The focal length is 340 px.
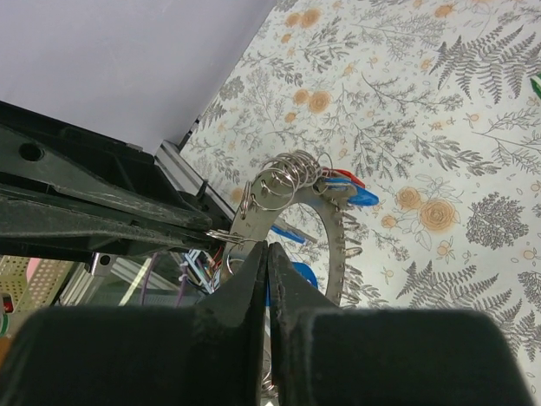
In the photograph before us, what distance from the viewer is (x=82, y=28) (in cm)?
57.7

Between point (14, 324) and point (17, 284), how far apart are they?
1.345ft

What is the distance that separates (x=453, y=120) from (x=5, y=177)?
0.451 m

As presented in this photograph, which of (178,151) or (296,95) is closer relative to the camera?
(296,95)

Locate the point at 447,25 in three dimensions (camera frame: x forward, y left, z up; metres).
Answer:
(0.459, -0.242, 0.242)

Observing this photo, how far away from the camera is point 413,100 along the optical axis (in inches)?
18.12

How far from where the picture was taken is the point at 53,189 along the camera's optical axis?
0.472ft

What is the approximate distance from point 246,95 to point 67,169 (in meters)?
0.553

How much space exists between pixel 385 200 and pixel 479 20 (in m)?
0.263

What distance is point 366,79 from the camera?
20.15 inches

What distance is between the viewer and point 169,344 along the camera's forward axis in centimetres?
3.2

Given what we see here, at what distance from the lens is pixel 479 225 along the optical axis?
37.7cm

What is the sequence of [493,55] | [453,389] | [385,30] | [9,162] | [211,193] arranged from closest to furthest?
[453,389], [9,162], [493,55], [385,30], [211,193]

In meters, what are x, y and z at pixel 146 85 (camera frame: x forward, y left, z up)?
(0.692, 0.254, 0.240)

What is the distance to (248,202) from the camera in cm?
16.9

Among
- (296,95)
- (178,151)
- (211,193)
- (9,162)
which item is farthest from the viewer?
(178,151)

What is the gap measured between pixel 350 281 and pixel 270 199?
0.311 m

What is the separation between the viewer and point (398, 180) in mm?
443

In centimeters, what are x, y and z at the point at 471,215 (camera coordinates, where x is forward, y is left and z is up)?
(38.4, -22.9, -1.4)

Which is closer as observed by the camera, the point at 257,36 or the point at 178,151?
the point at 257,36

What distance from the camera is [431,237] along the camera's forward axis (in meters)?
0.403

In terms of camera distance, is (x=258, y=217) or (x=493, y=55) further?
(x=493, y=55)

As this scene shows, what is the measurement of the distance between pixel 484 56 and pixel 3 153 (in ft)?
1.634
